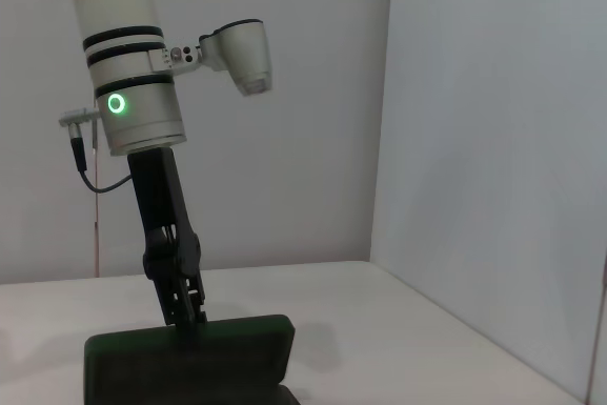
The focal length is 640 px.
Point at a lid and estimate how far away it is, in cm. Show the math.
Position in the image: (163, 367)
Edge pixels: (185, 333), (193, 402)
Apparent size = √((193 - 185)² + (402 - 333)²) = 69 px
True size ≈ 5.4 cm
Depth = focal length · true size / apparent size = 640 · 5.4 / 69 = 50.1 cm
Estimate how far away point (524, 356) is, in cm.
61.1
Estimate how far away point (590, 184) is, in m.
0.53
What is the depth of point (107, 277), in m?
0.82
